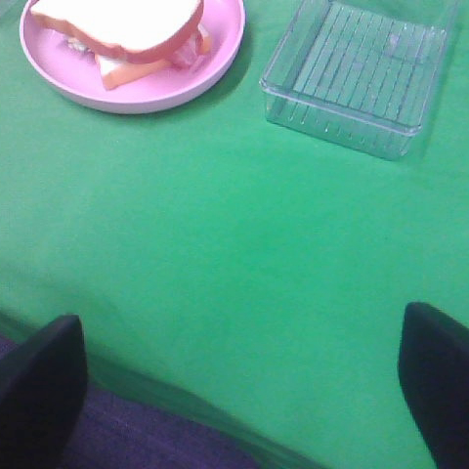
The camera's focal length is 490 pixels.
The axial distance from the jaws to the plate located at 71,70 is 0.372m.
Per the wrist feed, pointing the jaws at the plate located at 71,70 needs a move up.
The plate located at 71,70 lies to the gripper's left.
